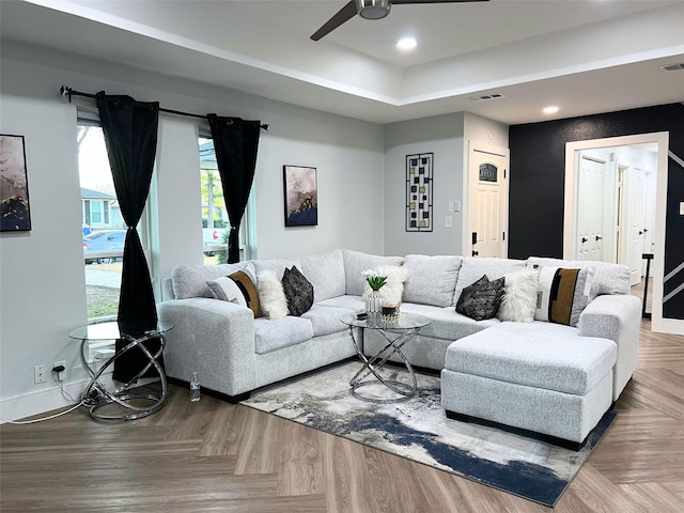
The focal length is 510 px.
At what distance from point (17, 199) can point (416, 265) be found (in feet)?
10.4

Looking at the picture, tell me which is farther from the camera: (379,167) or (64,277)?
(379,167)

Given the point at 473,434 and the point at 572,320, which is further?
the point at 572,320

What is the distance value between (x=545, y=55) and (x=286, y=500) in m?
3.92

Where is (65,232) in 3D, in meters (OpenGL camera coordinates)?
(-1.92, 0.17, -3.57)

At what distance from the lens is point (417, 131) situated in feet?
20.0

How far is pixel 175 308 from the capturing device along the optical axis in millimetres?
3814

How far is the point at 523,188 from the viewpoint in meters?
6.60

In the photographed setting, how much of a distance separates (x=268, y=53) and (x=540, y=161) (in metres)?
3.93

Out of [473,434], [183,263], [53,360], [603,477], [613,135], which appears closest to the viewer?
[603,477]

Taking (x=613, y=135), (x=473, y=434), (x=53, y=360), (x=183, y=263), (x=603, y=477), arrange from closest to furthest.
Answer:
(x=603, y=477)
(x=473, y=434)
(x=53, y=360)
(x=183, y=263)
(x=613, y=135)

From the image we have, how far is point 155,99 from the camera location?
13.4ft

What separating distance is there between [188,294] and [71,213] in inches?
39.2

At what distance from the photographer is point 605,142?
5910mm

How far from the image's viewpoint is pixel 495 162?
6.36 meters

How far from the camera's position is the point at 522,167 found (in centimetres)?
659

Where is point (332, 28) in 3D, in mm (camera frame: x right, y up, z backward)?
(-52, 1307, -2949)

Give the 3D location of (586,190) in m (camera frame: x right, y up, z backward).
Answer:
(3.15, 0.85, -6.65)

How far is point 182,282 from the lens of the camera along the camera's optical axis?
3961 millimetres

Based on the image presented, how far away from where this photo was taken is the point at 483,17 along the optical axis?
3.82 metres

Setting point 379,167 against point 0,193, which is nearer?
point 0,193

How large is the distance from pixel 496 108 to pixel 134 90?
144 inches

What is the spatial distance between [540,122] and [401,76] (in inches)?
86.6
